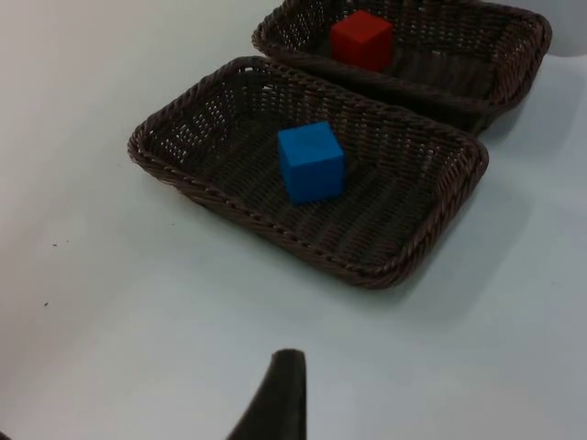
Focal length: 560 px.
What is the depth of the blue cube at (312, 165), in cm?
51.6
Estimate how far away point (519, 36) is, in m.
0.62
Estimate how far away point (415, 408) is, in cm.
40.0
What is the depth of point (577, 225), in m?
0.51
